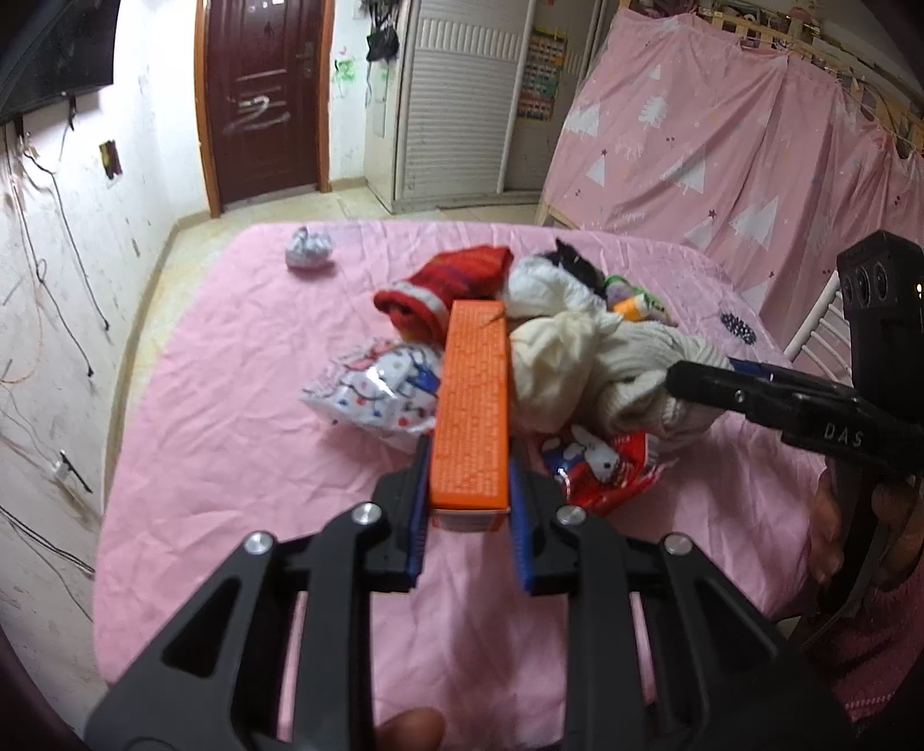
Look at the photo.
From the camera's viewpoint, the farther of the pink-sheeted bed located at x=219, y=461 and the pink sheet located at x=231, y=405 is the pink sheet.
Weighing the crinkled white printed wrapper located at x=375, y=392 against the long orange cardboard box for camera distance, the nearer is the long orange cardboard box.
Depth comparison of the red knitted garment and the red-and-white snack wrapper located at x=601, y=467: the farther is the red knitted garment.
